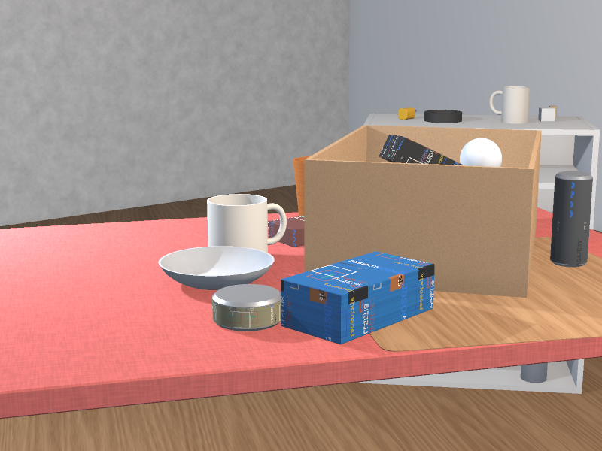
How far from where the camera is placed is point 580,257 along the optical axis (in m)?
1.378

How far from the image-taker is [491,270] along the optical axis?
124.2 centimetres

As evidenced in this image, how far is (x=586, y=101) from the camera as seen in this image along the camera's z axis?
4271 mm

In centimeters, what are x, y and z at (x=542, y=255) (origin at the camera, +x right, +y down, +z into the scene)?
(36.8, 4.6, 144.6)

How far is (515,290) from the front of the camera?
4.068 ft

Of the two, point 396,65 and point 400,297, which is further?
point 396,65

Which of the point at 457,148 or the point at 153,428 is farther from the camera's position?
the point at 153,428

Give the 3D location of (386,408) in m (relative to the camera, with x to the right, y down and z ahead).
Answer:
(0.217, 0.465, 2.410)

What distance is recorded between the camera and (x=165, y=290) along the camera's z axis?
127.6 centimetres

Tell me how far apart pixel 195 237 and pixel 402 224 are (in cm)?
43.7

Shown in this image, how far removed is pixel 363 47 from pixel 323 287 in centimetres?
447.2

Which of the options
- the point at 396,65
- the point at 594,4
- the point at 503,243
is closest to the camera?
the point at 503,243

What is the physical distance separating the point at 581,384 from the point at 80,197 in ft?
9.412

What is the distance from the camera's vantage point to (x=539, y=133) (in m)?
1.538

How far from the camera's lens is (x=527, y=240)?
1.221 m

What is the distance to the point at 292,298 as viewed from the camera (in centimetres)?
110.8

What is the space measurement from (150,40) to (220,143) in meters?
0.683

